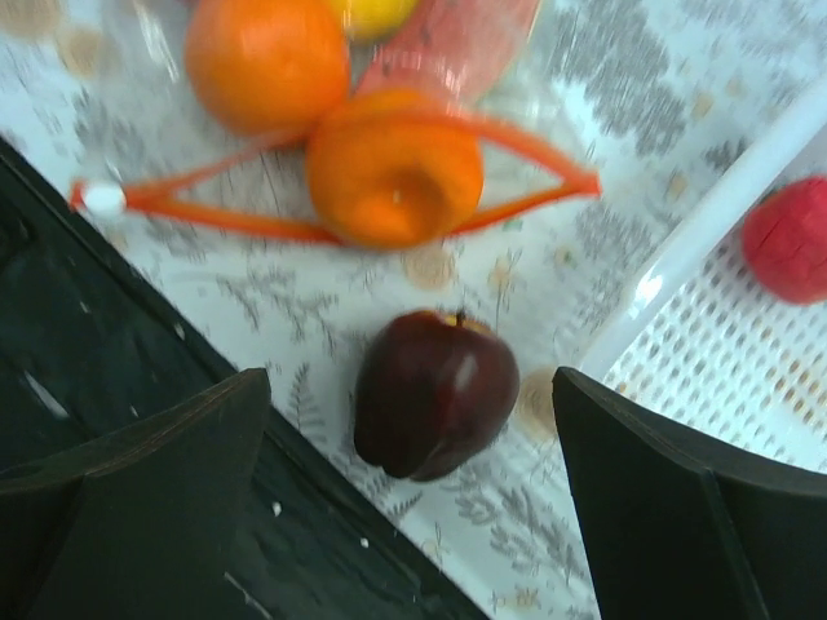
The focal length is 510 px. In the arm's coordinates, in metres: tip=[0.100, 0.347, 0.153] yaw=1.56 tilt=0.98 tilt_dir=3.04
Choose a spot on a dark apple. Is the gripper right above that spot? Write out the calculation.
Dark apple: at (433, 401)
Where the gripper would land: (386, 376)
Offset right in the image ≈ 0.020 m
Offset up in the image ≈ -0.011 m
Image right, in the arm's axes = (cos(yaw), sin(yaw)) = (cos(1.56), sin(1.56)) = (0.011, 1.000)
Image up, in the arm's axes = (-sin(yaw), cos(yaw)) = (-1.000, 0.011)
Move = offset right × image right + offset up × image up = 0.020 × (0.011, 1.000) + (-0.011) × (-1.000, 0.011) = (0.011, 0.020) m
Target = tip + move = (0.100, 0.347) + (0.011, 0.020) = (0.111, 0.367) m
Distance to move = √(0.011² + 0.020²) = 0.023 m
Lined up (within 0.02 m)? 0.023 ≥ 0.02, so no
